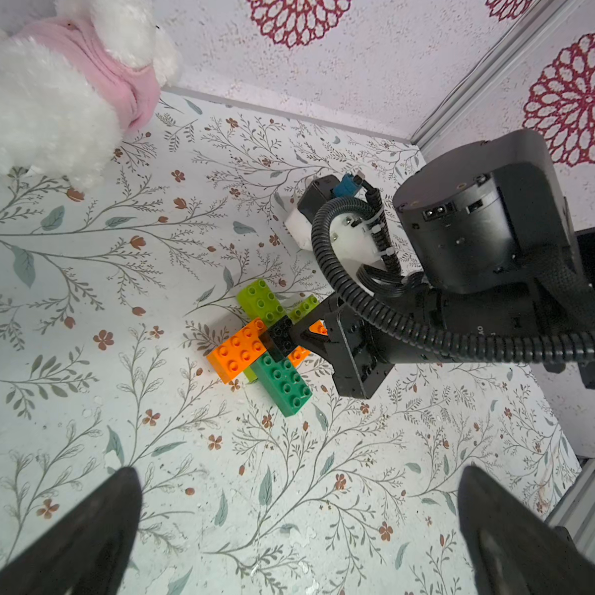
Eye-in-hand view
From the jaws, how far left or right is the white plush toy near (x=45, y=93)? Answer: left: 8.0 in
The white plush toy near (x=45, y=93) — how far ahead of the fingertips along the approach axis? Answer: approximately 9.4 in
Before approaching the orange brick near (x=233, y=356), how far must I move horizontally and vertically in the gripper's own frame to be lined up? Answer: left: 2.7 in / down: 4.3 in
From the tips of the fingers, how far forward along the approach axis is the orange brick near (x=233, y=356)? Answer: approximately 8.0 in
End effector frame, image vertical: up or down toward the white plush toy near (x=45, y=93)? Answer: up
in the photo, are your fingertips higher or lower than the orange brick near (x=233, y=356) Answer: lower
